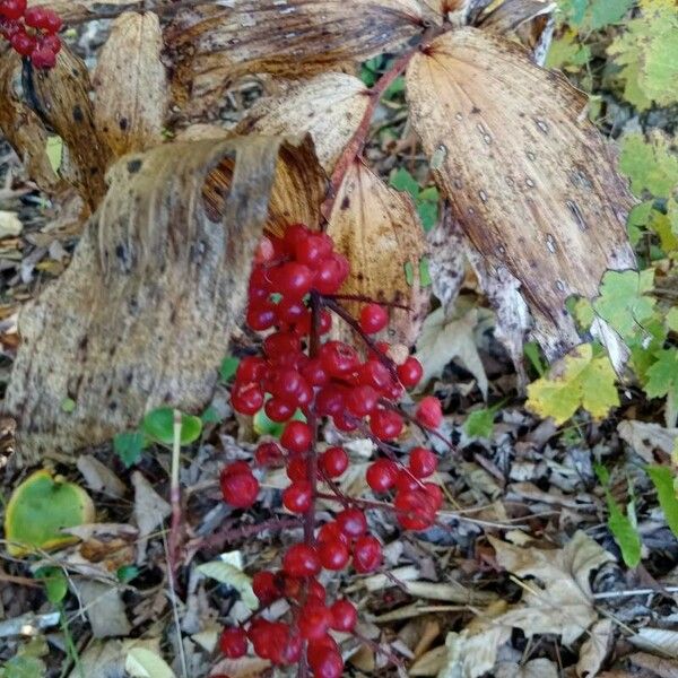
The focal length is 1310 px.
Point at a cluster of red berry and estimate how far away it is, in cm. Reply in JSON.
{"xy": [312, 398], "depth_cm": 22.5}
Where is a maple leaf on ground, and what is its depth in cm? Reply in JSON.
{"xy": [575, 387], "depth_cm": 36.2}
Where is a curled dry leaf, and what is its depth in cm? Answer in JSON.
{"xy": [522, 171], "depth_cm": 24.2}
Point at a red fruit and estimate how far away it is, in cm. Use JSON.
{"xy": [238, 487], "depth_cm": 23.8}
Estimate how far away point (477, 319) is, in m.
0.450
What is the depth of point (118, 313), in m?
0.199
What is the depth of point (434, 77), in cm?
25.5
